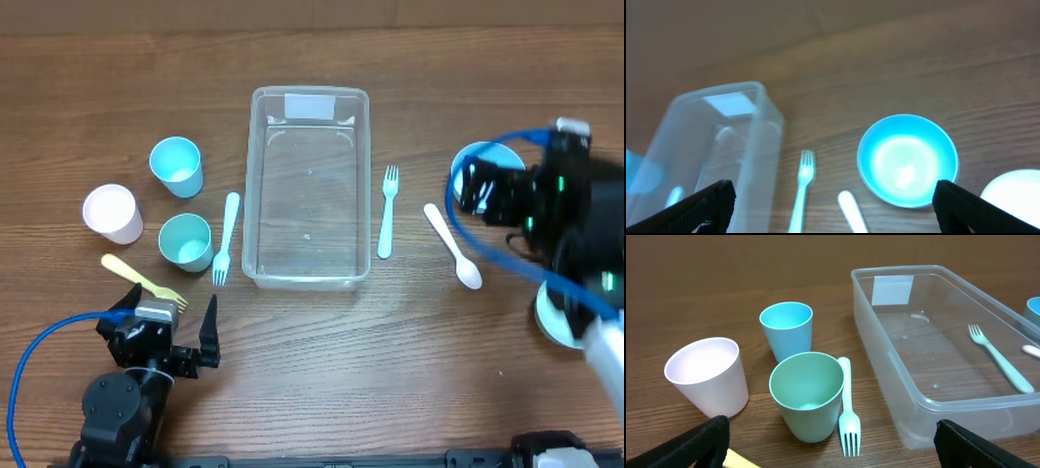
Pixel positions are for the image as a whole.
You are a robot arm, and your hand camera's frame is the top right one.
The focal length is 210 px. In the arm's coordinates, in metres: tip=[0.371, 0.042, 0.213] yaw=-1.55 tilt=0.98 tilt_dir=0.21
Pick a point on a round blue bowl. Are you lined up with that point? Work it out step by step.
Round blue bowl: pixel (909, 159)
Where the gripper would land if it went straight down: (876, 222)
Offset right in the image ~ 0.055 m
Offset up in the image ~ 0.082 m
Image right, in the arm's axes = (cos(yaw), sin(yaw)) = (cos(-1.55), sin(-1.55)) = (0.021, -1.000)
Image up, in the arm's axes = (-sin(yaw), cos(yaw)) = (1.000, 0.021)
Move = offset right * image right + offset up * image up = 0.055 * (0.021, -1.000) + 0.082 * (1.000, 0.021) = (0.083, -0.053) m
Target = tip + move = (0.371, 0.042) + (0.083, -0.053) = (0.454, -0.011) m
Distance to move = sqrt(0.083**2 + (-0.053)**2) = 0.098 m
Lined up (within 0.02 m)? 0.098 >= 0.02, so no
